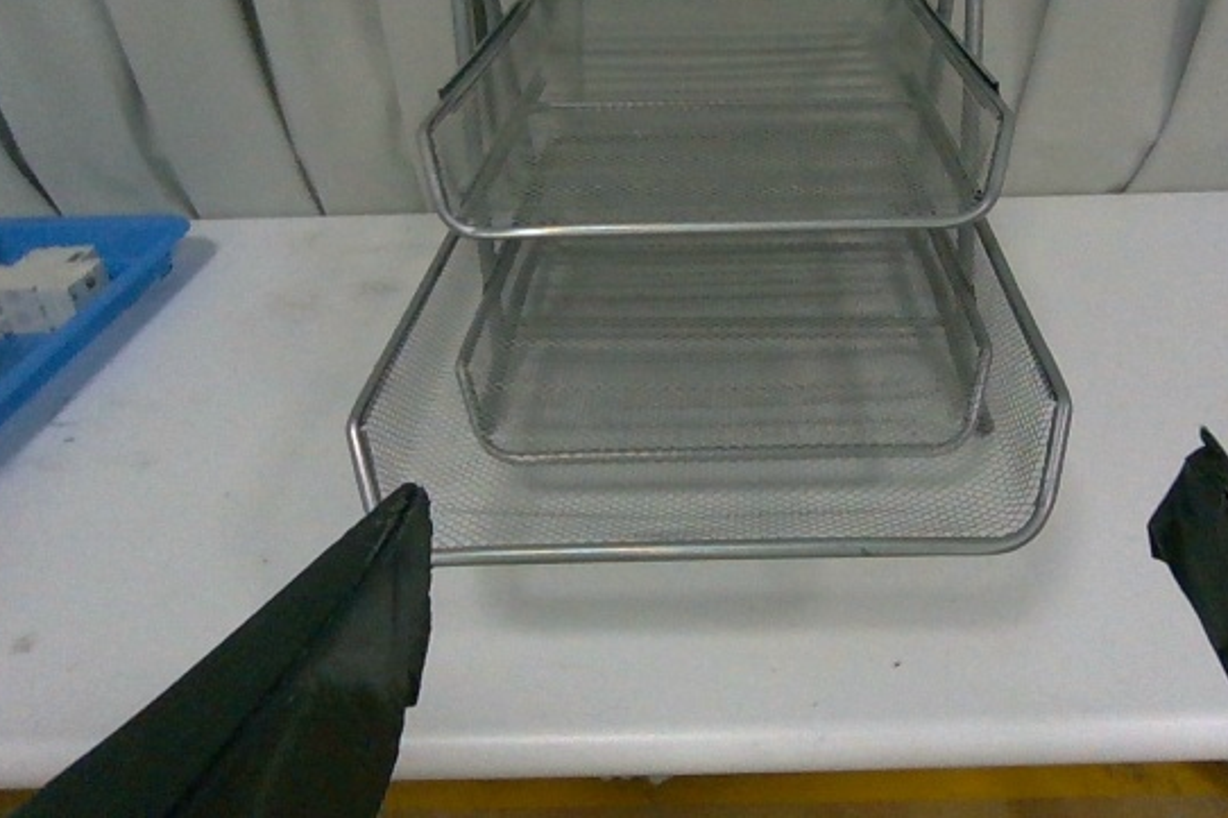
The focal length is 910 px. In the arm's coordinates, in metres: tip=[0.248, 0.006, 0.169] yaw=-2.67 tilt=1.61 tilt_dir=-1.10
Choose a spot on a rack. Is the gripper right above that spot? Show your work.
Rack: pixel (714, 216)
Where the gripper would land: below the image
Offset right in the image ≈ -0.002 m
Offset up in the image ≈ 0.285 m
Image right, in the arm's axes = (cos(yaw), sin(yaw)) = (cos(-2.67), sin(-2.67)) = (-0.891, -0.454)
Image up, in the arm's axes = (-sin(yaw), cos(yaw)) = (0.454, -0.891)
Move = offset right × image right + offset up × image up = -0.002 × (-0.891, -0.454) + 0.285 × (0.454, -0.891) = (0.131, -0.253) m
Goal = tip + move = (0.248, 0.006) + (0.131, -0.253) = (0.379, -0.247) m
Length of the move = √(0.131² + (-0.253)²) = 0.285 m
Lined up (within 0.02 m)? 0.285 ≥ 0.02, so no
